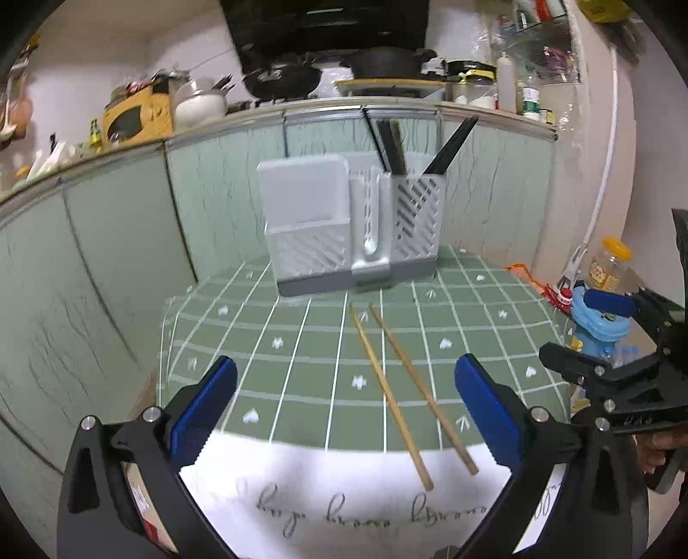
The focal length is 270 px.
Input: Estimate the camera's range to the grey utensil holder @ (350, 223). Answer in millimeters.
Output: 319 millimeters
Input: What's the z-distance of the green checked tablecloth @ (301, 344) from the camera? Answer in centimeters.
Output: 29.5 centimeters
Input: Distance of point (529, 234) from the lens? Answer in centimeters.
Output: 77.0 centimeters
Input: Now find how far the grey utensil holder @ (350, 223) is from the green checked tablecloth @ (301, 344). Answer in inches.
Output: 6.1 inches
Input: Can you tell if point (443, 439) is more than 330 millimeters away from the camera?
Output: no
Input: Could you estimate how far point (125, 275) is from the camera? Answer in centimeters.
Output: 57.2 centimeters
